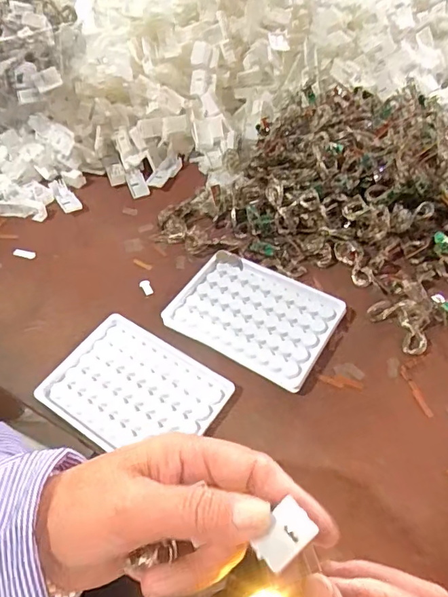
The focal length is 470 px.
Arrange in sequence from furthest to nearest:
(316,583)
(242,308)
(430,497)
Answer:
1. (242,308)
2. (430,497)
3. (316,583)

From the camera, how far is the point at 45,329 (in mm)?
424

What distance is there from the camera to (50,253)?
48.3 cm

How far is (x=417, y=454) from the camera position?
0.332m

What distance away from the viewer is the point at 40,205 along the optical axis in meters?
0.508

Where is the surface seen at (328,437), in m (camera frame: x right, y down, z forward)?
(0.077, 0.102, 0.343)

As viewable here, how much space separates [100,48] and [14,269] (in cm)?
26.3

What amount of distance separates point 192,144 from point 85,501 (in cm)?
44.1

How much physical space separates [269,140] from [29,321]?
0.961ft

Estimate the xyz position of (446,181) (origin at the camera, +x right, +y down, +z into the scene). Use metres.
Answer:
(0.209, -0.110, 0.442)

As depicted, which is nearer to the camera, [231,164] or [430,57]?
[231,164]

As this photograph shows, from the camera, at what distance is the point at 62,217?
52.0 cm

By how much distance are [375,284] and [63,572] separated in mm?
328

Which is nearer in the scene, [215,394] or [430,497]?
[430,497]

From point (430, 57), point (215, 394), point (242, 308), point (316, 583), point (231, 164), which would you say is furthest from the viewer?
point (430, 57)

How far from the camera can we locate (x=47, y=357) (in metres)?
0.398

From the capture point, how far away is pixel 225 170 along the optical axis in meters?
0.511

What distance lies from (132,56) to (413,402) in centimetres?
45.2

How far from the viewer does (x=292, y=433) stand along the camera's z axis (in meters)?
0.346

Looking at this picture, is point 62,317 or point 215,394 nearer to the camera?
point 215,394

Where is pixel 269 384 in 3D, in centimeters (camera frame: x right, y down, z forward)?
(3.6, 6.8, 36.6)

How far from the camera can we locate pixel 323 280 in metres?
0.441

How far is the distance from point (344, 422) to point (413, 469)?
5.4 cm
